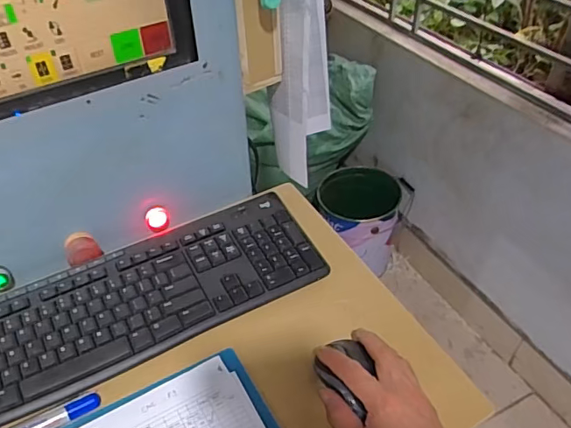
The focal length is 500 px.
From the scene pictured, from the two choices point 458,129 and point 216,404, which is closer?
point 216,404

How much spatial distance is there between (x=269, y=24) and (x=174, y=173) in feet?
0.684

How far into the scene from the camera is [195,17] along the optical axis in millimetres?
519

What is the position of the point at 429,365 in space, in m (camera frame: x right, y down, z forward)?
(0.158, 0.171, 0.561)

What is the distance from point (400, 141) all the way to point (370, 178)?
172 millimetres

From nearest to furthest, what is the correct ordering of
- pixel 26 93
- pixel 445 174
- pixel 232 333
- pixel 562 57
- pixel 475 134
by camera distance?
pixel 26 93 → pixel 232 333 → pixel 562 57 → pixel 475 134 → pixel 445 174

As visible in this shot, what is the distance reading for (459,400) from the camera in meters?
0.534

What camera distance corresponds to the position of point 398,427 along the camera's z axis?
0.418 metres

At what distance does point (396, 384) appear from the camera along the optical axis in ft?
1.463

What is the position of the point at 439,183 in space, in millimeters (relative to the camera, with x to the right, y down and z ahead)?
(516, -96, 1775)

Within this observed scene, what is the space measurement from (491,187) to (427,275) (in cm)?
52.7

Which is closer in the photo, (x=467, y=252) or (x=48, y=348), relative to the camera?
(x=48, y=348)

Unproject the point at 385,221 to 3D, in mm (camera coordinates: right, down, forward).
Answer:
(343, 32, 1796)

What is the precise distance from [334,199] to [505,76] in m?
0.684

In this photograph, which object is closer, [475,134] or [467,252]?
[475,134]

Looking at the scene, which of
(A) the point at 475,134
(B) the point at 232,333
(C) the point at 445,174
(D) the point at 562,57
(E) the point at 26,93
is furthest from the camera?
(C) the point at 445,174

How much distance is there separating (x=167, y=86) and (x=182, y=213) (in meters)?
0.178

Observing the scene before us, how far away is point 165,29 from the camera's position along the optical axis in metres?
0.513

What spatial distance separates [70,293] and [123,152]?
171 millimetres

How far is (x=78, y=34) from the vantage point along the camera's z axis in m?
0.474

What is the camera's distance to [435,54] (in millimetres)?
1643

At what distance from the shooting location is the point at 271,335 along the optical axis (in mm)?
536

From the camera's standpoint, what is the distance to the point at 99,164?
56.7 centimetres
